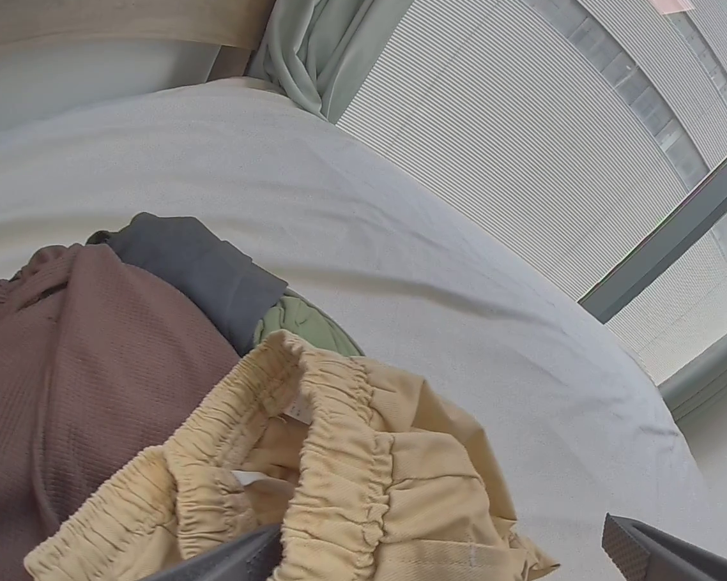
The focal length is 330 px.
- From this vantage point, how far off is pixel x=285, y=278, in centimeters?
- Roughly 35.5 centimeters.
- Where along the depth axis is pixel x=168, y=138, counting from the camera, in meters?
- Roughly 0.453 meters.
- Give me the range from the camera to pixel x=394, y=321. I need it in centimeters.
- Roughly 40.0 centimeters.
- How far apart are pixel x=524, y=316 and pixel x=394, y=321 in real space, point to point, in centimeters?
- Roughly 39.2 centimeters.
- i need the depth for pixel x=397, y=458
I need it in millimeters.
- Roughly 101 millimeters.
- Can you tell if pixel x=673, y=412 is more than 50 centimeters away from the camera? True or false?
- True.
